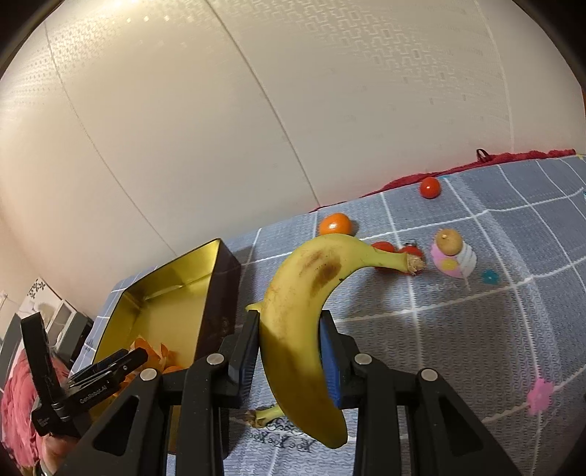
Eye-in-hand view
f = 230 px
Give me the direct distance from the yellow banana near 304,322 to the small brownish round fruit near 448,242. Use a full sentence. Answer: The distance separating the yellow banana near 304,322 and the small brownish round fruit near 448,242 is roughly 0.167 meters.
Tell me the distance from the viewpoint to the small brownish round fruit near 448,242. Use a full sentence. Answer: Looking through the camera, the small brownish round fruit near 448,242 is about 0.174 meters away.
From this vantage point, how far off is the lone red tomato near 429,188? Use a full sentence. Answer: The lone red tomato near 429,188 lies at roughly 0.242 meters from the camera.
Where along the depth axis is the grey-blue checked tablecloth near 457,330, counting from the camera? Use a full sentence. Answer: The grey-blue checked tablecloth near 457,330 lies at roughly 0.135 meters from the camera.
